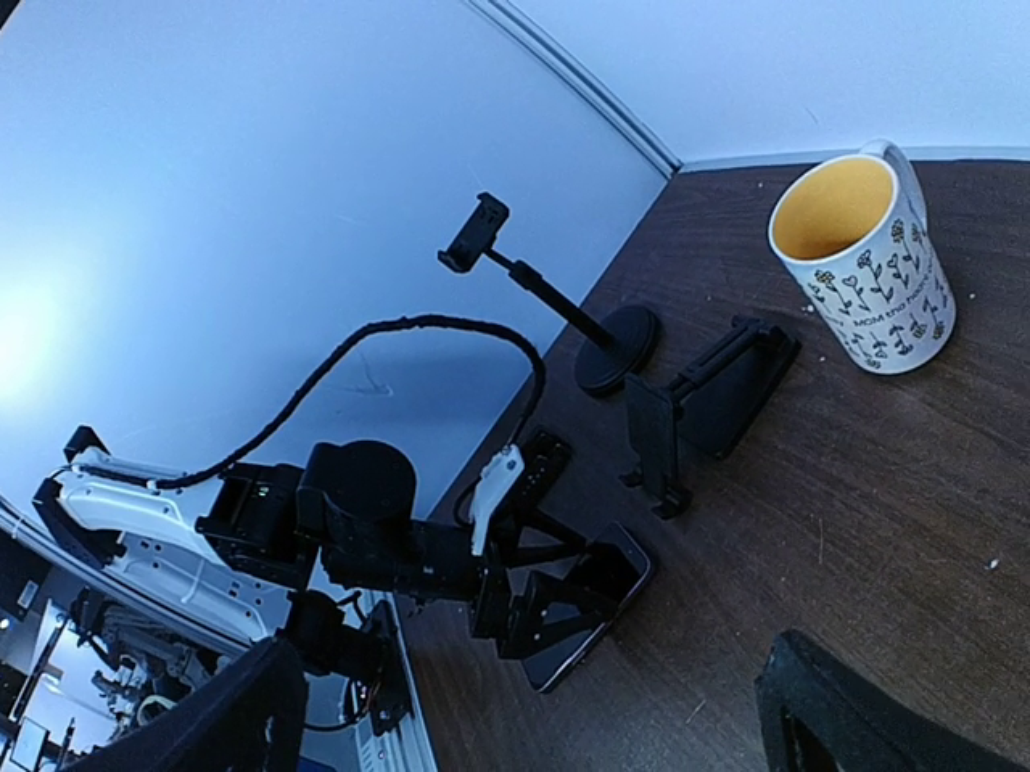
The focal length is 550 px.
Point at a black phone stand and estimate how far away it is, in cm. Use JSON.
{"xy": [716, 394], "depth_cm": 42.5}
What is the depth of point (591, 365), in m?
0.587
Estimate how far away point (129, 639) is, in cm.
107.0
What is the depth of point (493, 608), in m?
0.345
